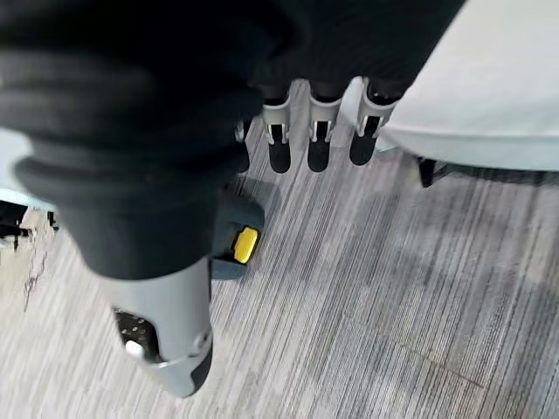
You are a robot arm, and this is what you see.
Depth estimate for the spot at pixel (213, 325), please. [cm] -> About 88.2 centimeters.
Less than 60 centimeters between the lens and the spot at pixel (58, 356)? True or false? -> False
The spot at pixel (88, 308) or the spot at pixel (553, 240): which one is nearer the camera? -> The spot at pixel (553, 240) is the nearer one.
